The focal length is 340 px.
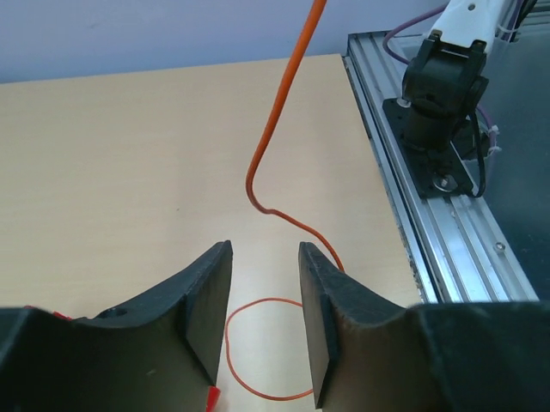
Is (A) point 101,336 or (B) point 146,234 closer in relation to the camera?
(A) point 101,336

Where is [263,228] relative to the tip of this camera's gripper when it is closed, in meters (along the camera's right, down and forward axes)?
(-0.012, 0.006, 0.269)

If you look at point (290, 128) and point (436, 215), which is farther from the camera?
point (290, 128)

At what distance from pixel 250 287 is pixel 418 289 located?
18.4 cm

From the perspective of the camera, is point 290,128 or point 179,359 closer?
point 179,359

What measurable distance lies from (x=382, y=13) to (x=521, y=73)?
26.8cm

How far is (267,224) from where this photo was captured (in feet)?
1.38

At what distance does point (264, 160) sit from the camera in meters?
0.49

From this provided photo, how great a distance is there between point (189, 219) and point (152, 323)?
382 mm

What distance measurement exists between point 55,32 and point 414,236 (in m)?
0.71

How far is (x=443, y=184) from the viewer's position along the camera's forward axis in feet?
1.41

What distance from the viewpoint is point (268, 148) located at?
50.3 centimetres

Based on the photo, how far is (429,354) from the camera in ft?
0.10

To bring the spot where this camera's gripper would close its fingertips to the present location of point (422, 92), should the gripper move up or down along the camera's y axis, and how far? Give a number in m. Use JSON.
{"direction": "up", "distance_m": 0.154}

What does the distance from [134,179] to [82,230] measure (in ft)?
0.32

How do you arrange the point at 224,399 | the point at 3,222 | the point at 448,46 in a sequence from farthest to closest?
the point at 3,222, the point at 448,46, the point at 224,399

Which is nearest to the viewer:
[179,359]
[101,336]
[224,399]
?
[101,336]

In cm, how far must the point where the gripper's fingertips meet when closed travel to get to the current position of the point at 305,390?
22.2

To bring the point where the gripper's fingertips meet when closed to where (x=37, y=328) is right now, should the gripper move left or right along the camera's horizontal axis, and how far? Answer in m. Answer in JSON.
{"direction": "left", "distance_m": 0.020}

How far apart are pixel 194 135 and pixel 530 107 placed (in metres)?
0.53

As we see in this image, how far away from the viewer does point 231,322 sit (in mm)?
351

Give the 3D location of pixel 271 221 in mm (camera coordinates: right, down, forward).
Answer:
(-8, 13, 424)

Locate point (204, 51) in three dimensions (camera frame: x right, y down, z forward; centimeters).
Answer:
(-14.2, -31.3, 65.6)

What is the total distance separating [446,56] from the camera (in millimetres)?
365

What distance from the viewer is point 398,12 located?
2.068 feet

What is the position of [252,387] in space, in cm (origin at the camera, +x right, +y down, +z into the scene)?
(-2.4, 16.6, 31.3)

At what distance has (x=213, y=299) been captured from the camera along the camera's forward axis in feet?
0.36
